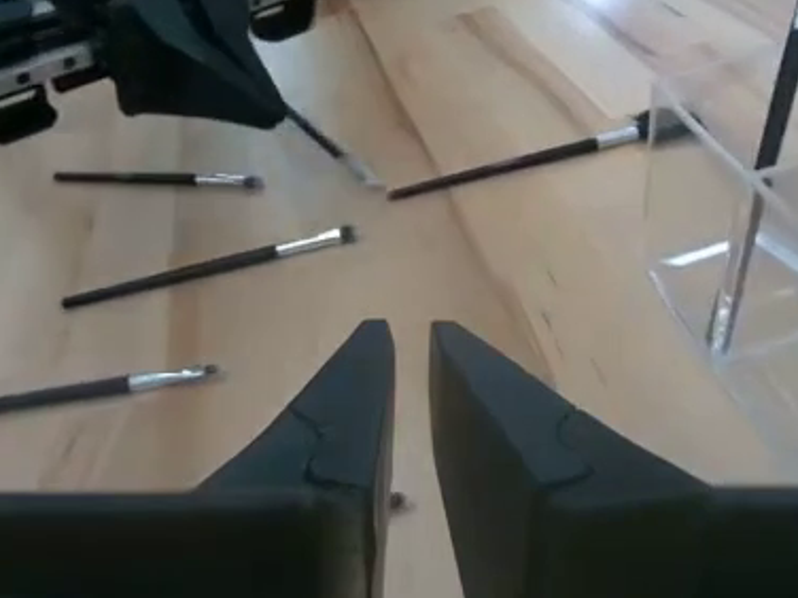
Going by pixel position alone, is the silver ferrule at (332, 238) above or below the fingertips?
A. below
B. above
B

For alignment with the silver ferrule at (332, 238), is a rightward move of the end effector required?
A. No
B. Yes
A

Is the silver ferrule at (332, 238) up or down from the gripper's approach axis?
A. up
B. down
B

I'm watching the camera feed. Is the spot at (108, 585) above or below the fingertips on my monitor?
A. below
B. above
A

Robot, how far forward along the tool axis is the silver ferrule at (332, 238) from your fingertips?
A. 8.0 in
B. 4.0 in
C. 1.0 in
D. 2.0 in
A

